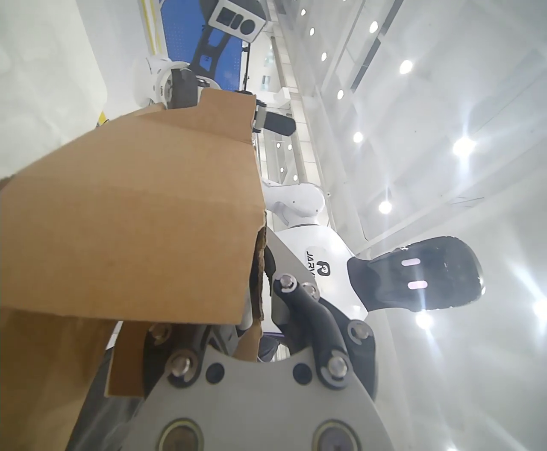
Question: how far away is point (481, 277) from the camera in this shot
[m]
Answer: 0.4

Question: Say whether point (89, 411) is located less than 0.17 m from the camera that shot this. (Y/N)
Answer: N

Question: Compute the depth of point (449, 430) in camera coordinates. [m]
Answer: 2.8

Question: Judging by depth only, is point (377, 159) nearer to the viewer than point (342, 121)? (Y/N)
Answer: Y

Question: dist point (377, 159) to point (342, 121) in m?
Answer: 1.5

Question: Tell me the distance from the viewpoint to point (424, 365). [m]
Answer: 3.3

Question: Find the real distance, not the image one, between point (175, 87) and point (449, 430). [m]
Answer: 5.3

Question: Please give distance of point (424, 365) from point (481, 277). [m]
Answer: 4.4

